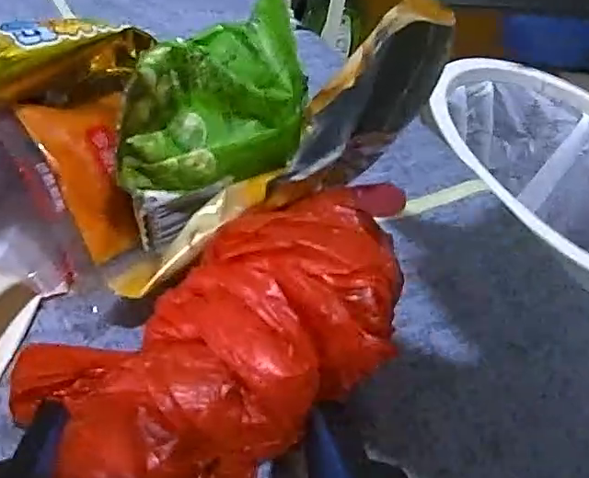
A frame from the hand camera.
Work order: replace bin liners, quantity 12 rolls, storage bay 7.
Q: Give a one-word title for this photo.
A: Litter
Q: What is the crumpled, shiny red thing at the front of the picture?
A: It looks like a bunched-up red plastic bag.
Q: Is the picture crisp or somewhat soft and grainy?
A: Somewhat soft and grainy
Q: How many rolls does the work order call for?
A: 12 rolls
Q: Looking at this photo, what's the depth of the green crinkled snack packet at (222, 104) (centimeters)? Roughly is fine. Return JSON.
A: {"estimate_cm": 13}
